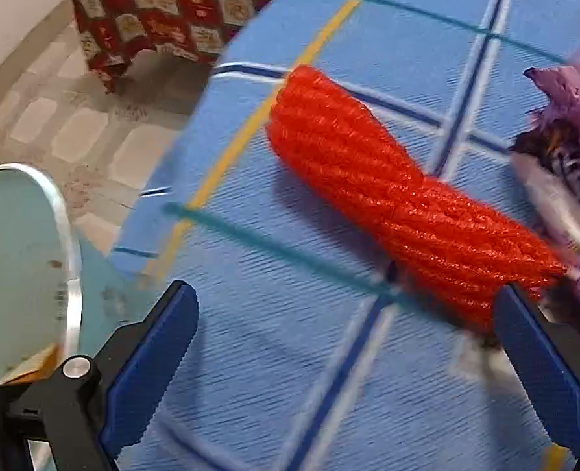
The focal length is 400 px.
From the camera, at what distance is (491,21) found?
183mm

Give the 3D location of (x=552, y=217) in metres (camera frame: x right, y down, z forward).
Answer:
(0.091, -0.004, 0.118)

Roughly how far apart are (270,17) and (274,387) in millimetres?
195

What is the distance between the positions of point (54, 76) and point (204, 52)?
0.887 metres

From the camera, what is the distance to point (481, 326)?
117 millimetres

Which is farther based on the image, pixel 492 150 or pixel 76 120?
pixel 76 120

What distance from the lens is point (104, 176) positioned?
0.997 meters

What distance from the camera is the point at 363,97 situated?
16.8 cm

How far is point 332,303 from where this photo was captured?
0.432 ft

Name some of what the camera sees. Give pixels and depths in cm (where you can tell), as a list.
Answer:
- counter (318, 453): 11.1 cm
- red net roll (396, 206)

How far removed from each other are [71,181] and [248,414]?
1.102 metres

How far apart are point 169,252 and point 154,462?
0.082 m

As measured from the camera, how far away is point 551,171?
12.2 cm

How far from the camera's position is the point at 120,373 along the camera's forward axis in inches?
3.05

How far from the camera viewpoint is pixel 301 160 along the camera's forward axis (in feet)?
0.442

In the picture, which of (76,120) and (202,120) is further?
(76,120)

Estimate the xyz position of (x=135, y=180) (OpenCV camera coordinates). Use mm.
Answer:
(-397, -130, 967)

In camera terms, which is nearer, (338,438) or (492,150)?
(338,438)
